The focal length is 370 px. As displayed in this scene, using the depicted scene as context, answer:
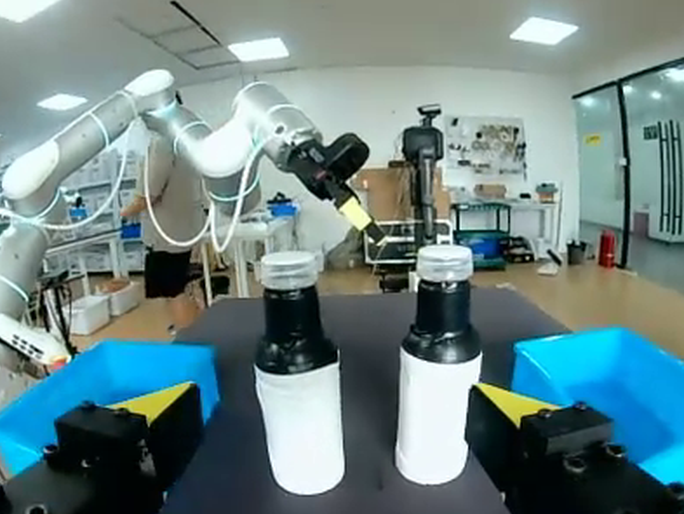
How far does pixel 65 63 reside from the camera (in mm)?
2586

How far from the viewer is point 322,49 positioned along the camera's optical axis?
12.174ft

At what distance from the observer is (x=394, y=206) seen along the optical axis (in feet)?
13.44

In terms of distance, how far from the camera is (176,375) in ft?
1.28

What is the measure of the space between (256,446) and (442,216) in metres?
3.65

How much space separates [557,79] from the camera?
13.656 feet

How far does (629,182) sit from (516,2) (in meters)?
2.49

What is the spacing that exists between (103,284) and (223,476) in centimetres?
351.3

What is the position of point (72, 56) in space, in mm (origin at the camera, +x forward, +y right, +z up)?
(2500, -2678, 1985)

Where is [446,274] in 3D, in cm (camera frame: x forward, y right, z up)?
(24.0, 7.0, -1.2)

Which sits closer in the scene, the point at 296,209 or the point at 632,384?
the point at 632,384

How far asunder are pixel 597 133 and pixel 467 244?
2.49 meters

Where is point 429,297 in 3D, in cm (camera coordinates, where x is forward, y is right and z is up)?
(24.8, 6.0, -2.8)

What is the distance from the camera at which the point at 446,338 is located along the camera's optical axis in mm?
243

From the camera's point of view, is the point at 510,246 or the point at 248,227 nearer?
the point at 248,227

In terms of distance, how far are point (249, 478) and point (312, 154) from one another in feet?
1.46

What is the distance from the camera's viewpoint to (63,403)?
0.987 feet

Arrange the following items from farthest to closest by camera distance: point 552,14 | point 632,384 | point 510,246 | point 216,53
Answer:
point 510,246 → point 216,53 → point 552,14 → point 632,384

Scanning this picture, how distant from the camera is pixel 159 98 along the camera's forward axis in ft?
2.46

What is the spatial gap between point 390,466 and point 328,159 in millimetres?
419

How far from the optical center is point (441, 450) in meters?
0.26

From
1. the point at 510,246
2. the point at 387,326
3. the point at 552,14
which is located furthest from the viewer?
the point at 510,246

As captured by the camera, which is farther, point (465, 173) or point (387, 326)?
point (465, 173)
